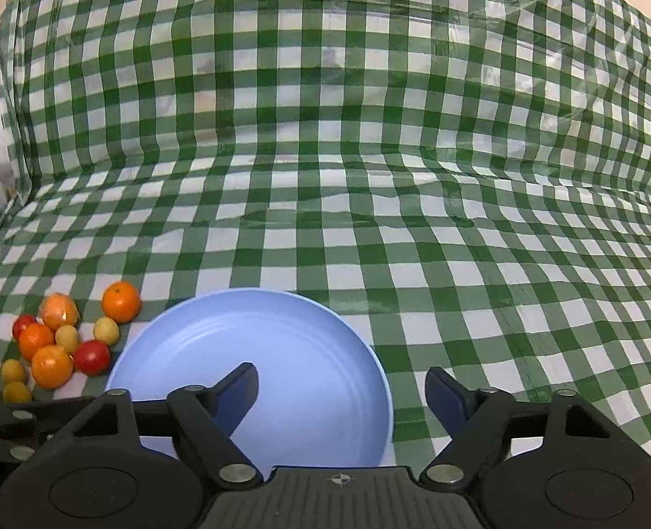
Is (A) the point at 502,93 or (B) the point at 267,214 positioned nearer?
(B) the point at 267,214

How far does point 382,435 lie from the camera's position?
197 mm

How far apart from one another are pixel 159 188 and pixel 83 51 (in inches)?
10.97

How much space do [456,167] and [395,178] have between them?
0.12 meters

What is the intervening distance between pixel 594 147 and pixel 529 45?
230 millimetres

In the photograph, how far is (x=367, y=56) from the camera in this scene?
435mm

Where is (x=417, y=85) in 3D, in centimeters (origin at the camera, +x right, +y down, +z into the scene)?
(13.0, -26.3, 45.4)

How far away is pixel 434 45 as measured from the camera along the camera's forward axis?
0.42 m

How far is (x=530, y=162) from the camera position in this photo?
0.51 metres

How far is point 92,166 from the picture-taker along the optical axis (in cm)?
46.6

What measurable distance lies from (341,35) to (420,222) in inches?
11.41

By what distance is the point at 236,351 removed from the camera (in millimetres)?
258

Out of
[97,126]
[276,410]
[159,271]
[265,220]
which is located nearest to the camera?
[276,410]

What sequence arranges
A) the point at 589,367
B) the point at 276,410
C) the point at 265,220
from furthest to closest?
the point at 265,220 → the point at 589,367 → the point at 276,410

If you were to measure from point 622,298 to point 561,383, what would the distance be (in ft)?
0.64

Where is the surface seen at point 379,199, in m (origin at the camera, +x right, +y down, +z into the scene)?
(0.065, -0.079, 0.416)

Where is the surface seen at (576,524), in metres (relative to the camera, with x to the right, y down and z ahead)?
(0.038, 0.039, 0.032)

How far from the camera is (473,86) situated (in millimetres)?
452

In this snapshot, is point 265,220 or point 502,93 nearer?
point 265,220

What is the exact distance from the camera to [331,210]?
1.302ft

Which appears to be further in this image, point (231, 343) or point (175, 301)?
point (175, 301)

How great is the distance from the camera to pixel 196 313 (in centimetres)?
26.5

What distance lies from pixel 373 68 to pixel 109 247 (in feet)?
1.36
